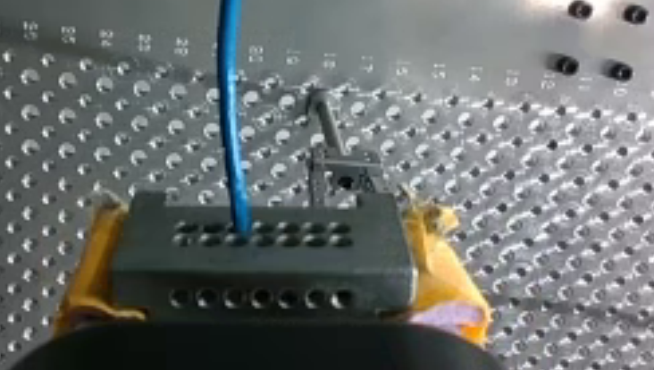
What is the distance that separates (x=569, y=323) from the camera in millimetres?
526

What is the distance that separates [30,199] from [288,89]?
168 mm

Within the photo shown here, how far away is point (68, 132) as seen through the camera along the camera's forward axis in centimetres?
46.1

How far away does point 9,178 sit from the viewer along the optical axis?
1.536 feet

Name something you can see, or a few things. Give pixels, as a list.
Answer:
- connector (258, 258)
- blue cable (231, 57)

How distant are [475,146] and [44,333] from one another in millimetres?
294

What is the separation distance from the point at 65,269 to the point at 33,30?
0.147m

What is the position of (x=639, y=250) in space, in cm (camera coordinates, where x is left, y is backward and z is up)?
(-19.0, -51.1, -4.0)

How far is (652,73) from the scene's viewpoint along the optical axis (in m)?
0.472

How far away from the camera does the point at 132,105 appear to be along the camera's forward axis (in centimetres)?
45.8

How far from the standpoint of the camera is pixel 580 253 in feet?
1.672

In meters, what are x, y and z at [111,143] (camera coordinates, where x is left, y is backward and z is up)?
(0.126, -0.465, 0.024)

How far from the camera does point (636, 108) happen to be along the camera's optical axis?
47.9 cm

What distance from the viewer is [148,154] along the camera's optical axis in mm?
469

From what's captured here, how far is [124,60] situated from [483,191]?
22.6 centimetres
